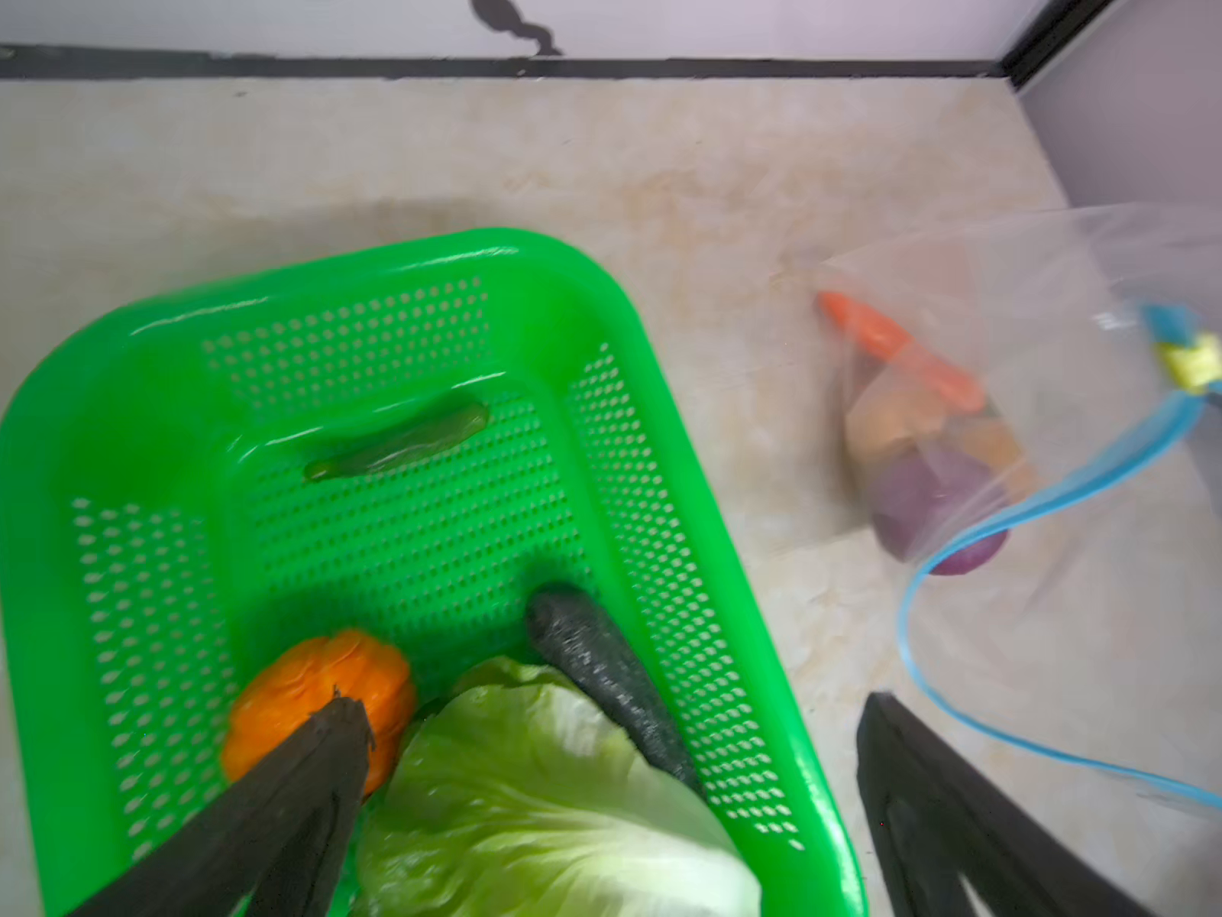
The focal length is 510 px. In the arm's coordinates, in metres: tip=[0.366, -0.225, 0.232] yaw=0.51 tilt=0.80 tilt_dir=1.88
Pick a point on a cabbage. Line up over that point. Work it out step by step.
Cabbage: pixel (531, 793)
Spot straight below the gripper: (523, 652)
Gap right in the image ≈ 0.001 m
Gap up in the image ≈ -0.049 m
Image right, in the arm's axes = (cos(yaw), sin(yaw)) = (cos(0.51), sin(0.51)) = (0.873, 0.488)
Image up, in the arm's axes = (-sin(yaw), cos(yaw)) = (-0.488, 0.873)
Move = gap right × image right + gap up × image up = 0.001 × (0.873, 0.488) + (-0.049) × (-0.488, 0.873) = (0.025, -0.042) m
New position = tip + move = (0.366, -0.225) + (0.025, -0.042) = (0.391, -0.267) m
Length of the move = √(0.025² + (-0.042)²) = 0.049 m
Lined up before moving (within 0.02 m)? 0.049 ≥ 0.02, so no
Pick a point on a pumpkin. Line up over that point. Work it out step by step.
Pumpkin: pixel (318, 682)
Spot straight below the gripper: (523, 652)
Gap right in the image ≈ -0.094 m
Gap up in the image ≈ -0.007 m
Image right, in the arm's axes = (cos(yaw), sin(yaw)) = (cos(0.51), sin(0.51)) = (0.873, 0.488)
Image up, in the arm's axes = (-sin(yaw), cos(yaw)) = (-0.488, 0.873)
Move = gap right × image right + gap up × image up = -0.094 × (0.873, 0.488) + (-0.007) × (-0.488, 0.873) = (-0.079, -0.052) m
New position = tip + move = (0.366, -0.225) + (-0.079, -0.052) = (0.287, -0.277) m
Length of the move = √((-0.079)² + (-0.052)²) = 0.095 m
Lined up before moving (within 0.02 m)? 0.095 ≥ 0.02, so no
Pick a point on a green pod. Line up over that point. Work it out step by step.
Green pod: pixel (396, 449)
Spot straight below the gripper: (523, 652)
Gap right in the image ≈ -0.080 m
Gap up in the image ≈ 0.105 m
Image right, in the arm's axes = (cos(yaw), sin(yaw)) = (cos(0.51), sin(0.51)) = (0.873, 0.488)
Image up, in the arm's axes = (-sin(yaw), cos(yaw)) = (-0.488, 0.873)
Move = gap right × image right + gap up × image up = -0.080 × (0.873, 0.488) + 0.105 × (-0.488, 0.873) = (-0.121, 0.053) m
New position = tip + move = (0.366, -0.225) + (-0.121, 0.053) = (0.245, -0.172) m
Length of the move = √((-0.121)² + 0.053²) = 0.132 m
Lined up before moving (within 0.02 m)? 0.132 ≥ 0.02, so no
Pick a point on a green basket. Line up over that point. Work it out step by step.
Green basket: pixel (308, 270)
Spot straight below the gripper: (523, 652)
Gap right in the image ≈ -0.111 m
Gap up in the image ≈ 0.160 m
Image right, in the arm's axes = (cos(yaw), sin(yaw)) = (cos(0.51), sin(0.51)) = (0.873, 0.488)
Image up, in the arm's axes = (-sin(yaw), cos(yaw)) = (-0.488, 0.873)
Move = gap right × image right + gap up × image up = -0.111 × (0.873, 0.488) + 0.160 × (-0.488, 0.873) = (-0.175, 0.086) m
New position = tip + move = (0.366, -0.225) + (-0.175, 0.086) = (0.191, -0.139) m
Length of the move = √((-0.175)² + 0.086²) = 0.195 m
Lined up before moving (within 0.02 m)? 0.195 ≥ 0.02, so no
